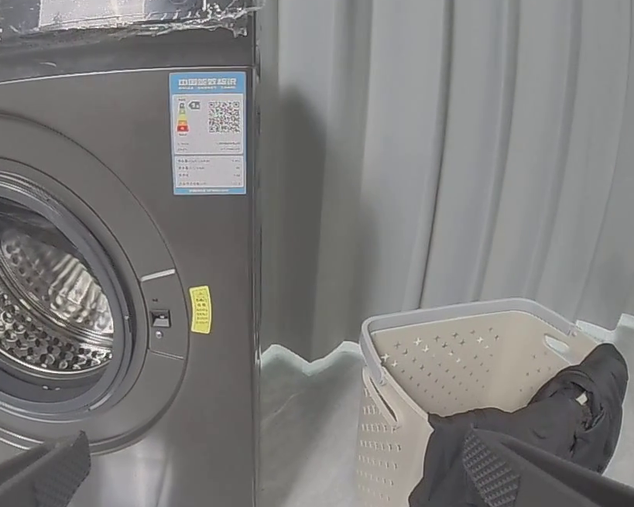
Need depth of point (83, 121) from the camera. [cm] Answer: Roughly 31.9 cm from the viewpoint.
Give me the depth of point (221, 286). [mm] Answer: Estimated at 395 mm.
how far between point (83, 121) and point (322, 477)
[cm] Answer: 75.7 cm
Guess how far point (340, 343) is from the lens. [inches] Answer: Around 44.9 in.
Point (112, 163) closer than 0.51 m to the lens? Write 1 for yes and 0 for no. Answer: 1
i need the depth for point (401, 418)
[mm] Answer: The depth is 508 mm.
